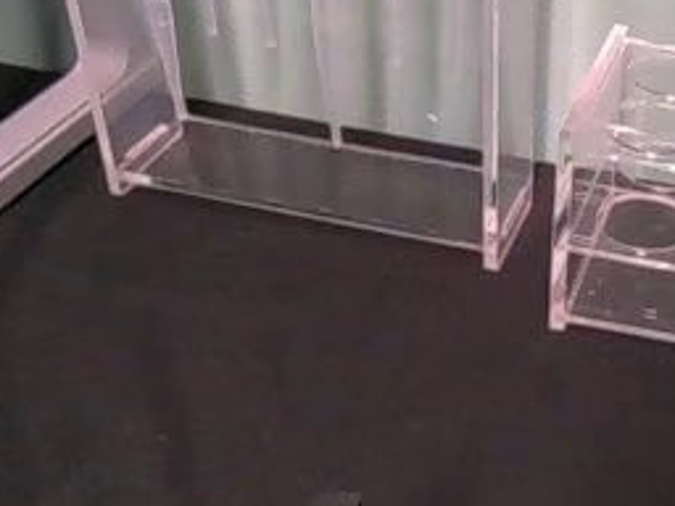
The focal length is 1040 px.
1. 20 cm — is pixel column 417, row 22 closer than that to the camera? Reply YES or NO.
NO.
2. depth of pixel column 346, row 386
31.4 cm.
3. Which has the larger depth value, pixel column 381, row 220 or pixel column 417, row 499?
Pixel column 381, row 220.
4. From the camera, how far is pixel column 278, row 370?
32.2 cm.
